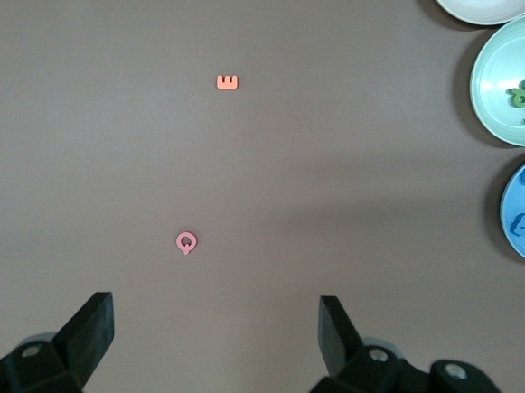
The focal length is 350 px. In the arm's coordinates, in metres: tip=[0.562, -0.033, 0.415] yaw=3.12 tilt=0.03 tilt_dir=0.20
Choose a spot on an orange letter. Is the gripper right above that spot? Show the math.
Orange letter: pixel (228, 81)
Where the gripper would land: (239, 193)
Offset right in the image ~ -0.014 m
Offset up in the image ~ 0.181 m
Image right, in the arm's axes = (cos(yaw), sin(yaw)) = (cos(3.12), sin(3.12)) = (-1.000, 0.022)
Image up, in the arm's axes = (-sin(yaw), cos(yaw)) = (-0.022, -1.000)
Move = offset right * image right + offset up * image up = -0.014 * (-1.000, 0.022) + 0.181 * (-0.022, -1.000) = (0.010, -0.181) m
Goal = tip + move = (0.562, -0.033) + (0.010, -0.181) = (0.572, -0.214) m
Distance to move = sqrt(0.010**2 + (-0.181)**2) = 0.181 m
Lined up (within 0.02 m)? 0.181 >= 0.02, so no
